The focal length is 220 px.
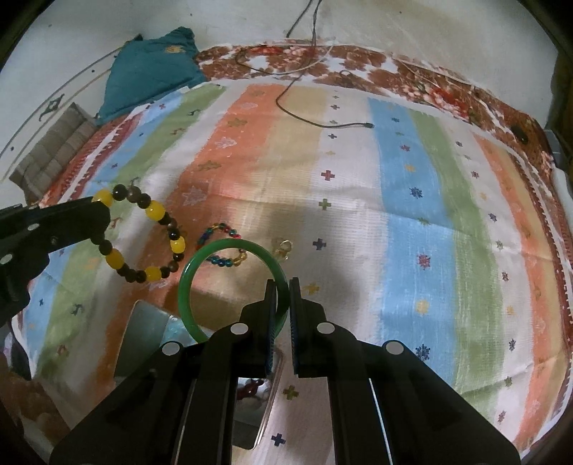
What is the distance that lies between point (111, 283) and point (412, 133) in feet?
2.00

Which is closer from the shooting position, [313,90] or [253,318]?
[253,318]

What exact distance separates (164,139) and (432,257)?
21.01 inches

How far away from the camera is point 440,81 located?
49.9cm

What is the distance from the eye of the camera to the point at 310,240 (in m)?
0.27

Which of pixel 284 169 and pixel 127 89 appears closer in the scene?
pixel 284 169

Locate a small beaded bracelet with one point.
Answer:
[225, 262]

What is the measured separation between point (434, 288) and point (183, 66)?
90.5 centimetres

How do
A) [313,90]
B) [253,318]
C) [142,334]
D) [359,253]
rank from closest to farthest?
[253,318]
[142,334]
[359,253]
[313,90]

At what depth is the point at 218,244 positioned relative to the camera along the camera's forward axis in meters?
0.13

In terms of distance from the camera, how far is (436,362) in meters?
0.18

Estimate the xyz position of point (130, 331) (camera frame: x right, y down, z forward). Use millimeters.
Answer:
(-144, 90, 151)

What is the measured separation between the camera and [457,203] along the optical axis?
28.7cm

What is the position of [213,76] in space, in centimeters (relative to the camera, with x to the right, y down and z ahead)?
(-24.5, -53.7, 57.6)

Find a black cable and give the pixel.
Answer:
(326, 126)

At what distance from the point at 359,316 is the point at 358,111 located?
1.391 feet

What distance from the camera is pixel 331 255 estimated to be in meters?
0.26

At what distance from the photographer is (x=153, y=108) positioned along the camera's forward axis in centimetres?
46.5

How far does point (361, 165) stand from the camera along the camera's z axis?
0.33 m
